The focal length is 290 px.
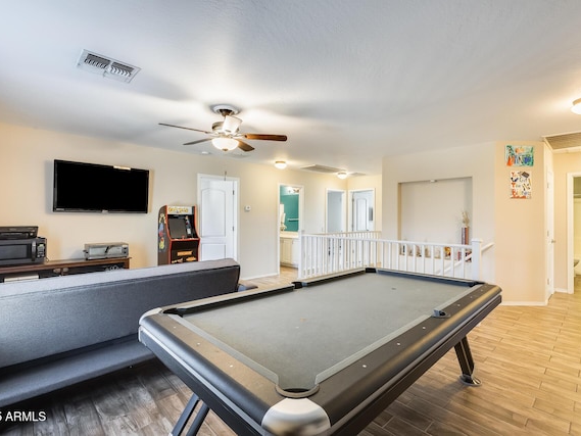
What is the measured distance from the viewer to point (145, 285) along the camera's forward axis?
207 cm

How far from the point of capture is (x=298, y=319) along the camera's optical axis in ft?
5.11

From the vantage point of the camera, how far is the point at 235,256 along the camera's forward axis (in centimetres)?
574

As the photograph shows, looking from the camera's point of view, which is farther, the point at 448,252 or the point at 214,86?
the point at 448,252

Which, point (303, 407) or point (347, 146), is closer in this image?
point (303, 407)

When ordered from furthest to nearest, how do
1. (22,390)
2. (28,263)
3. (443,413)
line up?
(28,263)
(443,413)
(22,390)

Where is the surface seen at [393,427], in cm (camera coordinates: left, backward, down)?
(-64, -177, 129)

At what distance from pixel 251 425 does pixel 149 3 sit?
1930mm

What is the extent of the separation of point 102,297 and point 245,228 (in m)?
4.04

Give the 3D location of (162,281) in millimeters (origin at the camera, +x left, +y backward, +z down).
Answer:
(925, -2153, 461)

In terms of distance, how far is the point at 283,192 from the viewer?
27.2ft

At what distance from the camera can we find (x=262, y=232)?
6223 mm

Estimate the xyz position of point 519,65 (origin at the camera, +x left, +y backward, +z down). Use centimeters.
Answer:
(-161, -200, -107)

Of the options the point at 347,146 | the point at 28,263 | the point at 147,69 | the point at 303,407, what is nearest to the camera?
the point at 303,407

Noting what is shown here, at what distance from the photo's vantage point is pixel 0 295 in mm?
1615

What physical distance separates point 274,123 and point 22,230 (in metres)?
3.17

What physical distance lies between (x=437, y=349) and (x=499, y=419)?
1.13m

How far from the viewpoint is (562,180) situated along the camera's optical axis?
4.71 meters

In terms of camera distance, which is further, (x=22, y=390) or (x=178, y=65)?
(x=178, y=65)

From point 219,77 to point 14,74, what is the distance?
5.12ft

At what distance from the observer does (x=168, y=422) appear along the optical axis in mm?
1812

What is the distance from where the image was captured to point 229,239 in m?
5.71

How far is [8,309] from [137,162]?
339 cm
